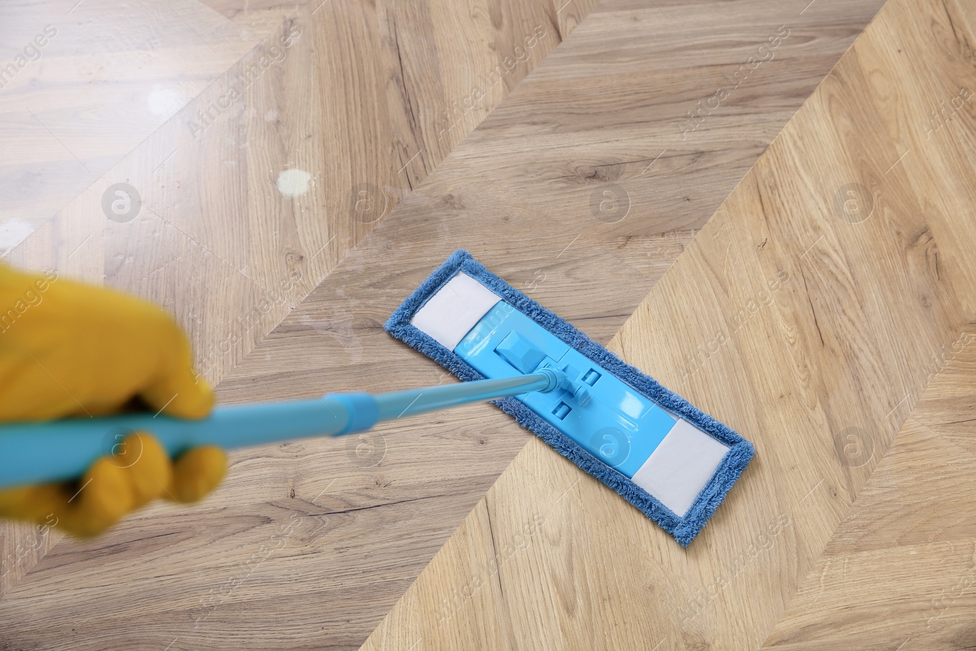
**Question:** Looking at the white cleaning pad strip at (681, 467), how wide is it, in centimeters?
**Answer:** roughly 6.4 centimeters

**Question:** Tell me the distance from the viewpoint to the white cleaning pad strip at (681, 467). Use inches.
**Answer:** roughly 34.8 inches

